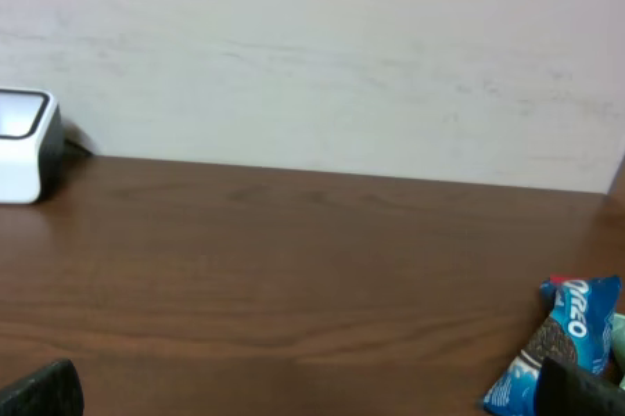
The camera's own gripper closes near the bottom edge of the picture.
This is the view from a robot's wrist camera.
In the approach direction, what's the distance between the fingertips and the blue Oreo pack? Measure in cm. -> 18.8 cm from the fingertips.
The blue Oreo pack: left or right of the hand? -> I'm going with right.
